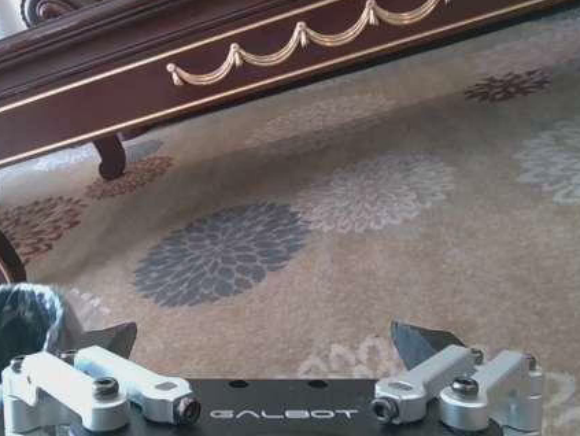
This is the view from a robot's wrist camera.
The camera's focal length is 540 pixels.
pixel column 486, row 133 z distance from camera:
1.22 meters
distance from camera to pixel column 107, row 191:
1.63 meters
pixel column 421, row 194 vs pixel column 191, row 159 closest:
pixel column 421, row 194
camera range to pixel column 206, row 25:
0.83 meters
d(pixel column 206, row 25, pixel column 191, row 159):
0.86 meters
